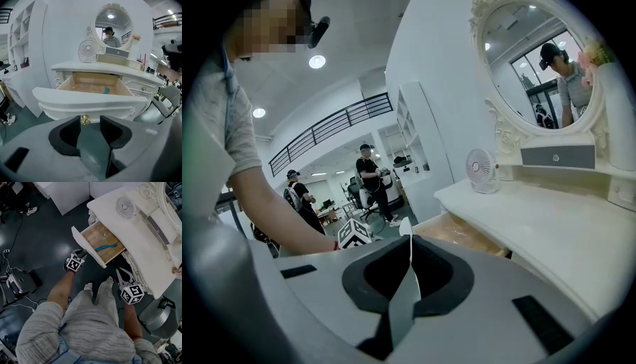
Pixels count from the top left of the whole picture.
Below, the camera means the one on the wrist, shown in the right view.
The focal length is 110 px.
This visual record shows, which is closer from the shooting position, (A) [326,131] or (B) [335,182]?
(A) [326,131]

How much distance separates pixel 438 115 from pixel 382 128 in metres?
2.671

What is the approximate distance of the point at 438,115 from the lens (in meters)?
0.970

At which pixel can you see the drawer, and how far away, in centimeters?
(462, 231), 42.9 centimeters

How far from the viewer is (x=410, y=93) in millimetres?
1020

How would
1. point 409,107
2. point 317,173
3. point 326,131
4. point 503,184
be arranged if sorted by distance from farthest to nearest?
1. point 317,173
2. point 326,131
3. point 409,107
4. point 503,184

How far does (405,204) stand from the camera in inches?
106.54

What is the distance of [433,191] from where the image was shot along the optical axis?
49.88 inches

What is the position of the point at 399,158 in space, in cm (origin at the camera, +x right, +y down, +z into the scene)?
(-31.1, -67.7, 285.2)

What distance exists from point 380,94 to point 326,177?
4.163 m

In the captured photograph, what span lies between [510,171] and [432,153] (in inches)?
34.33

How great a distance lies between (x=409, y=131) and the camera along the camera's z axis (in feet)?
5.433

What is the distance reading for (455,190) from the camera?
0.557 meters

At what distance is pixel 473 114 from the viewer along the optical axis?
21.78 inches

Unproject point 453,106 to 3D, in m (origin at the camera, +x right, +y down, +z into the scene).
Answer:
(0.338, -0.602, 0.703)

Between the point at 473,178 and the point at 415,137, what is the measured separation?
1058mm

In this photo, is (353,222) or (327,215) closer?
(353,222)

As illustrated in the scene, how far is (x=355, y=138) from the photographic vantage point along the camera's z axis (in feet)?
10.085
